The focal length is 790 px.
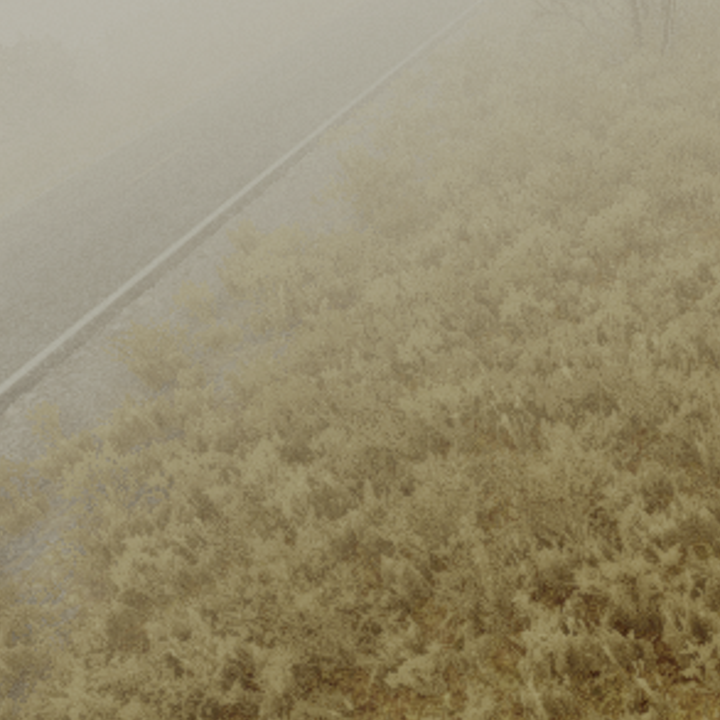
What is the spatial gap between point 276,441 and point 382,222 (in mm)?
4324

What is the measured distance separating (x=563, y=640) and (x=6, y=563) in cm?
509

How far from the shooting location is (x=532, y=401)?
243 inches

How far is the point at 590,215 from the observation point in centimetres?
867

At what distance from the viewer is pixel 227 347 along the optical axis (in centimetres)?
931

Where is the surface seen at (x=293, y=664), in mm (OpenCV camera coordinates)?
(-365, 1852, 4918)

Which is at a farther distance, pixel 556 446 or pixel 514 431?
pixel 514 431

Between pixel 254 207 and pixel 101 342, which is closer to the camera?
pixel 101 342

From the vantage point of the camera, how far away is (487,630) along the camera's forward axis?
4.61 meters

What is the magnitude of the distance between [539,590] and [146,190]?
1280 cm

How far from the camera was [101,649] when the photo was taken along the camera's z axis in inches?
233

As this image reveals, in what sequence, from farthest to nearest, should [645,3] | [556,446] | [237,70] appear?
[237,70] > [645,3] > [556,446]

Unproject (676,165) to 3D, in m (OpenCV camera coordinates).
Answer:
(3.45, -2.12, 8.09)

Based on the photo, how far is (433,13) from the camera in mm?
22152

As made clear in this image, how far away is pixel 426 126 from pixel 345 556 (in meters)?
9.67

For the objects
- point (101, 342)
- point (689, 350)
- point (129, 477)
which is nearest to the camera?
point (689, 350)

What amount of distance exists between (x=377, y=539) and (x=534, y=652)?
5.81 ft

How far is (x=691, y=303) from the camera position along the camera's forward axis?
668cm

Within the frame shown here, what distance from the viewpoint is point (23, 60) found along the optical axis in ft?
91.8

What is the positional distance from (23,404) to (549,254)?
248 inches

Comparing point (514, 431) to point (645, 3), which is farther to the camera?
point (645, 3)

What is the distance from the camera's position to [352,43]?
2207 cm

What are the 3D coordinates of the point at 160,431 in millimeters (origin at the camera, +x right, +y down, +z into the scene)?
(-1832, 691, 8091)
